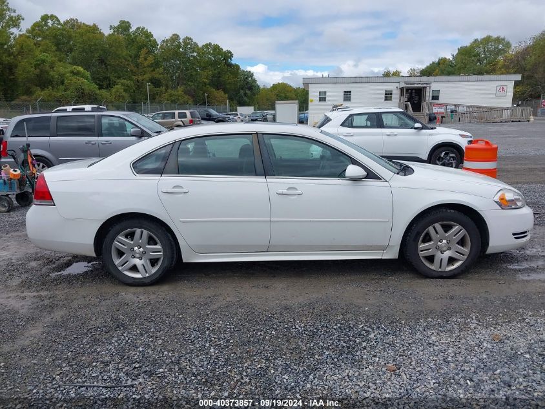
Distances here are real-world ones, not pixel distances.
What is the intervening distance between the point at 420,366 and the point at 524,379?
0.63 meters

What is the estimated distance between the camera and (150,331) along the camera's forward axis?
3557 mm

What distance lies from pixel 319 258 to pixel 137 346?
1949mm

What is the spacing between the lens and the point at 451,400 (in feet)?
8.74

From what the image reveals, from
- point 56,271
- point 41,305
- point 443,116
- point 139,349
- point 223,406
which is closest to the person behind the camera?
point 223,406

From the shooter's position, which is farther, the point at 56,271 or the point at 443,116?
the point at 443,116

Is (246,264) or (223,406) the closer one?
(223,406)

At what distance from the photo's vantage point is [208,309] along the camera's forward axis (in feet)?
12.9

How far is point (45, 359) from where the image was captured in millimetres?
3198

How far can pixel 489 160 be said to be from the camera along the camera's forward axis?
268 inches

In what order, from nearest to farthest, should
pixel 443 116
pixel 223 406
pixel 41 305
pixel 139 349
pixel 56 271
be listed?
1. pixel 223 406
2. pixel 139 349
3. pixel 41 305
4. pixel 56 271
5. pixel 443 116

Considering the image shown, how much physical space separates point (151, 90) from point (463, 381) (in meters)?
78.7

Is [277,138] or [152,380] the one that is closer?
[152,380]

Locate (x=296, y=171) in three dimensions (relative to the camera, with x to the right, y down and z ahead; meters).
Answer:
(0.23, -0.33, 4.41)

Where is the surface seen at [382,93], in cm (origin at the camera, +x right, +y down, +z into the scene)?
(1030, -1039, 4152)

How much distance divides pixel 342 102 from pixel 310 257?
39393mm

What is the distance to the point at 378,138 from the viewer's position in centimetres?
1070

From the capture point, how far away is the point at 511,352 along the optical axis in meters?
3.13

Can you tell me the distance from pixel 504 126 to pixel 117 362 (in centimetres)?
3636

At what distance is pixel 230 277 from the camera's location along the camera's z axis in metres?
4.71

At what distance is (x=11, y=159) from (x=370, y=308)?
9.08 m

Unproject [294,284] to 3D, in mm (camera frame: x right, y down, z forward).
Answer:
(224, 804, 4457)

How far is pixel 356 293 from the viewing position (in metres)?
4.19
